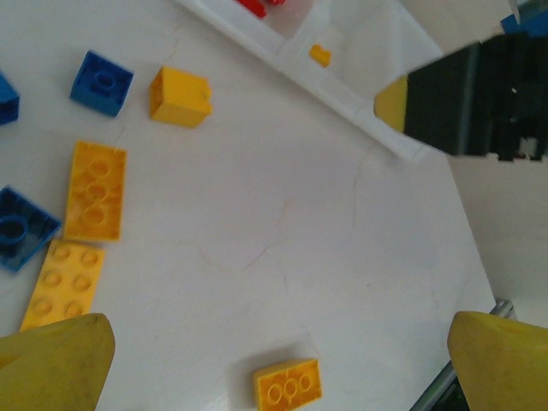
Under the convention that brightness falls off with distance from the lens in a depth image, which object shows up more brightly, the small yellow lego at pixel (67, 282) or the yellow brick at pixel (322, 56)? The small yellow lego.
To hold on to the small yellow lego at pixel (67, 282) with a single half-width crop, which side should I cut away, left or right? Right.
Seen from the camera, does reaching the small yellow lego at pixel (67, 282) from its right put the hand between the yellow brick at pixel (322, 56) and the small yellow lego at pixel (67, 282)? Yes.
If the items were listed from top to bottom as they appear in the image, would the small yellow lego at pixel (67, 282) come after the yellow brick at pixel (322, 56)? Yes.
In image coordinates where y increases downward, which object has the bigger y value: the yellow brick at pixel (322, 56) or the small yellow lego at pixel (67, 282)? The small yellow lego.
